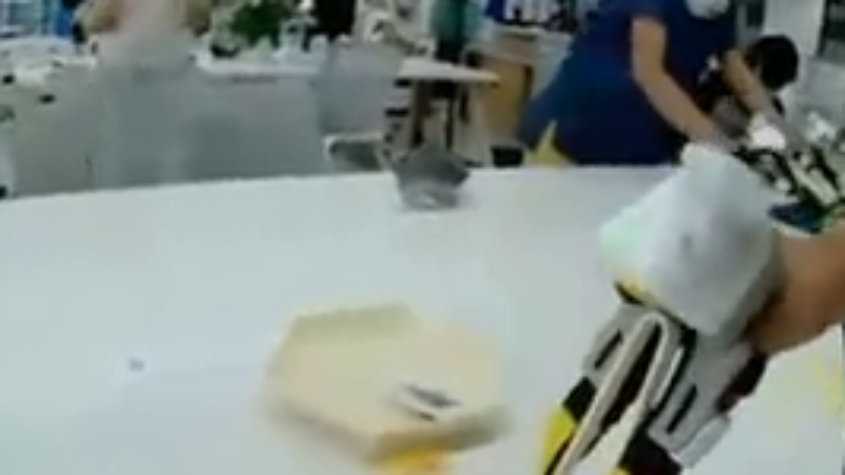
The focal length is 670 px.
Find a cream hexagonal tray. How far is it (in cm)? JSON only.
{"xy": [384, 378], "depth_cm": 59.1}
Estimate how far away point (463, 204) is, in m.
1.147
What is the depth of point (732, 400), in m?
0.309
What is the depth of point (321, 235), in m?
0.930
